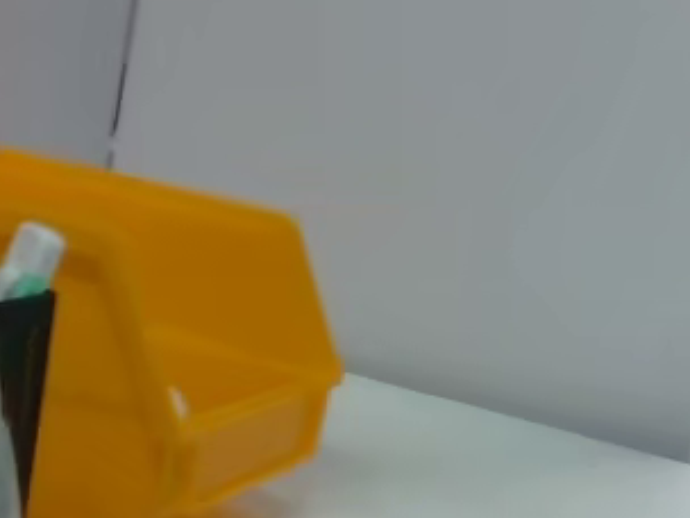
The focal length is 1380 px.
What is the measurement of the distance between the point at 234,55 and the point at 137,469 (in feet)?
1.54

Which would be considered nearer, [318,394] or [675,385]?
[318,394]

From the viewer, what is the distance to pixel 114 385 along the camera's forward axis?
1.493ft

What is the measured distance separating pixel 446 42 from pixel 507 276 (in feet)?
0.48

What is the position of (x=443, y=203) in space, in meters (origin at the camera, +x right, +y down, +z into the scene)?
(0.060, -0.034, 0.854)

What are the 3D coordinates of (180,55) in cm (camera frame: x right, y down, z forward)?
(-10.6, -13.0, 89.0)

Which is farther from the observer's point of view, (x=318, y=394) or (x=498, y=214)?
(x=498, y=214)

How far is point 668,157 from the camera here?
32.20 inches

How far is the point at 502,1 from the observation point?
83.4 centimetres

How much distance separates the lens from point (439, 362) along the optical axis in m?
0.86

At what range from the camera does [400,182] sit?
2.821 feet

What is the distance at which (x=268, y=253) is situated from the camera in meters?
0.57

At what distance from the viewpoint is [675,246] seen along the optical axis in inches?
32.34

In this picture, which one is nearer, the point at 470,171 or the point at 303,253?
the point at 303,253

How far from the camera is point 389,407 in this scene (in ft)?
2.57

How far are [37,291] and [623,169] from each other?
51.4cm

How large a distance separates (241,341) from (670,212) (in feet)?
1.13

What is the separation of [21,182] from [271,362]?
14.4cm

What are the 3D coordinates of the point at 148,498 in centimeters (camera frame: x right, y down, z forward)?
(-6.5, 8.0, 45.5)

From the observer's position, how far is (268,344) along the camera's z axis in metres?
0.57

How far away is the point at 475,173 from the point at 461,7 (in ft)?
0.32
